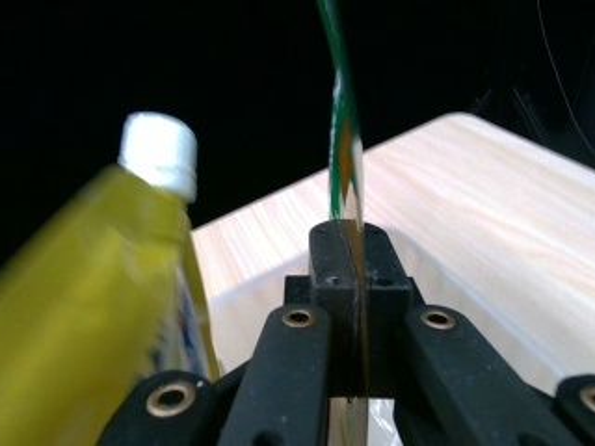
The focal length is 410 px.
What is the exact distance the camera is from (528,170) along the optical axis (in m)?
0.368

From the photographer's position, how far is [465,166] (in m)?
0.393

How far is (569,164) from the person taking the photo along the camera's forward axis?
0.363 metres

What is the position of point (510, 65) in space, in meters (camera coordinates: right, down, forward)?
(0.618, -0.456, 1.155)

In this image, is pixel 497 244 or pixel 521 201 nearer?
pixel 497 244

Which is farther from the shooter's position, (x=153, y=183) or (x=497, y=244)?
(x=497, y=244)

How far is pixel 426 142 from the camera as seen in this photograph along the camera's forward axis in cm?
43.8

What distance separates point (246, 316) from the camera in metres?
0.219

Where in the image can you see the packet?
[339, 140]

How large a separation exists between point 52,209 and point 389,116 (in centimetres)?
81.2

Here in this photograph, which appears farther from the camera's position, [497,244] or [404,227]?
[404,227]

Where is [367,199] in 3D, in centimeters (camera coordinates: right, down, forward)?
(6.7, -2.2, 38.8)

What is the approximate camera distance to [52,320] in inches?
2.77

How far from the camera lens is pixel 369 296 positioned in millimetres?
76

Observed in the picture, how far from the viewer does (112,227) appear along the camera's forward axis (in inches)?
3.56

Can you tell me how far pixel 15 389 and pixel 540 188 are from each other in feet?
1.270

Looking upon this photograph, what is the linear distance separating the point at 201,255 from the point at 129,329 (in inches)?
11.87

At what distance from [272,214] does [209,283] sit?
94mm
